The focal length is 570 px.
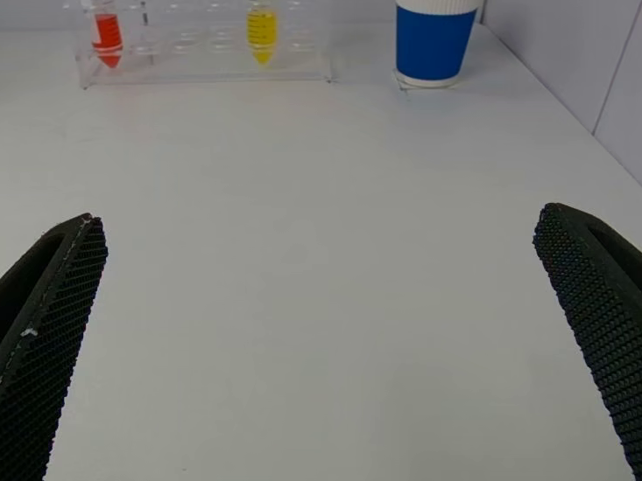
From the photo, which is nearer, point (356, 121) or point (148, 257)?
point (148, 257)

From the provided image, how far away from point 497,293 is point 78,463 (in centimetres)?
22.3

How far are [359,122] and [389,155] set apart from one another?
5.7 cm

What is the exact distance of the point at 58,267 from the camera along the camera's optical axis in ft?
0.327

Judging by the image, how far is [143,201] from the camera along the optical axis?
37.5cm

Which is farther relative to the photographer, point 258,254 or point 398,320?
point 258,254

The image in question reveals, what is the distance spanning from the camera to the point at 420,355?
0.913 ft

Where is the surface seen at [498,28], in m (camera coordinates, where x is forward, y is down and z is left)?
(0.654, -0.236, -0.196)

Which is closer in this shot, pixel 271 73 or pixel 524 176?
pixel 524 176

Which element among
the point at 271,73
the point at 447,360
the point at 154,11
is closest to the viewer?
the point at 447,360

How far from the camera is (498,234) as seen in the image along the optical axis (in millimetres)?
358

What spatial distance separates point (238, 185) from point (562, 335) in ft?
0.724

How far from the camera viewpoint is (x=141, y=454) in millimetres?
229

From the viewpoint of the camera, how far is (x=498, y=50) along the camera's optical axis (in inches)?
24.21

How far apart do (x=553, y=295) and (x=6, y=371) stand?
0.955 feet

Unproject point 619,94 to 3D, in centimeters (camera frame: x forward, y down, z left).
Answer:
(43.5, -10.6, -21.7)

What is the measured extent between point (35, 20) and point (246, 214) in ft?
1.540

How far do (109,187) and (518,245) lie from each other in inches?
10.67

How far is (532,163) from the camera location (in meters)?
0.430

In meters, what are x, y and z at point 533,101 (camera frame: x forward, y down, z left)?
(0.517, -0.122, -0.186)

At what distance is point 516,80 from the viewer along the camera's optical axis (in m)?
0.553

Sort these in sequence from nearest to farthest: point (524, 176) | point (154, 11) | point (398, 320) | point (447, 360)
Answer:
1. point (447, 360)
2. point (398, 320)
3. point (524, 176)
4. point (154, 11)

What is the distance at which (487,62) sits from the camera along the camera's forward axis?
0.588 m
